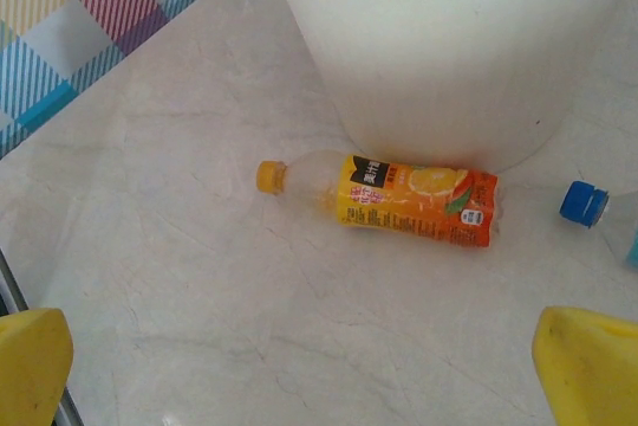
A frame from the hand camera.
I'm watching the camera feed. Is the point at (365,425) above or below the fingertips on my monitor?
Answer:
below
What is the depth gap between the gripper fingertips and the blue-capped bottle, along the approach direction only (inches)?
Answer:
approximately 7.9 inches
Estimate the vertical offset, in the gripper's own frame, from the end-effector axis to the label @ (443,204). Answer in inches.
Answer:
down: 4.4 inches
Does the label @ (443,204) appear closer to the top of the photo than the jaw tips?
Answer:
yes
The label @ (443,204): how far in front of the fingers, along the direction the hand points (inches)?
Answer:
approximately 9.0 inches
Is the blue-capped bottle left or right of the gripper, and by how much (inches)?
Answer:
right: 9.3 inches
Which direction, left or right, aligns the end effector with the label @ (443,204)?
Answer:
right
